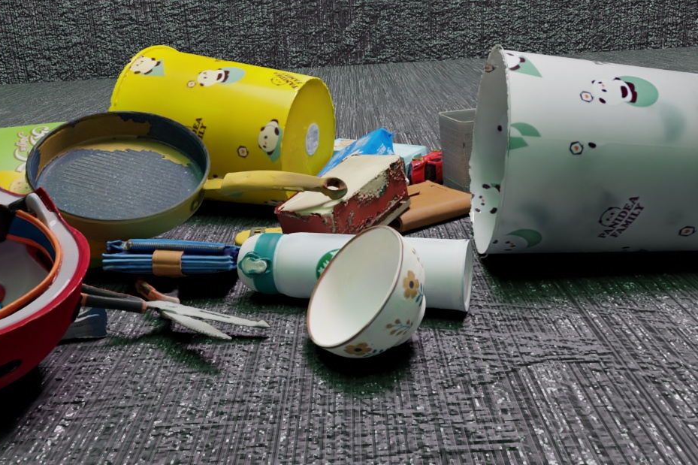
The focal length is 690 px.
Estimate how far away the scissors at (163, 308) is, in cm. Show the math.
Opposite edges: (82, 285), (263, 328)
Actual size parallel to the image plane ≈ 17.1 cm
Size in the image = √((263 − 82)² + (328 − 285)²) = 186 px
Distance = focal length × actual size / size in the image = 690 × 17.1 / 186 = 63.4 cm
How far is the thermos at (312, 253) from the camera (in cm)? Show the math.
Opposite edges: (237, 266), (472, 276)
Actual size parallel to the image plane ≈ 22.6 cm
Size in the image = √((472 − 237)² + (276 − 266)²) = 235 px
Distance = focal length × actual size / size in the image = 690 × 22.6 / 235 = 66.4 cm
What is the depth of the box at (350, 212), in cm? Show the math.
Opposite edges: (284, 233), (397, 155)
Actual size parallel to the image plane ≈ 16.1 cm
Size in the image = √((397 − 284)² + (233 − 155)²) = 137 px
Distance = focal length × actual size / size in the image = 690 × 16.1 / 137 = 81.1 cm
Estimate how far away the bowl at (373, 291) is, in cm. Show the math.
Opposite edges: (366, 230), (365, 358)
Actual size parallel to the image plane ≈ 10.7 cm
Size in the image = √((366 − 365)² + (358 − 230)²) = 128 px
Distance = focal length × actual size / size in the image = 690 × 10.7 / 128 = 57.7 cm
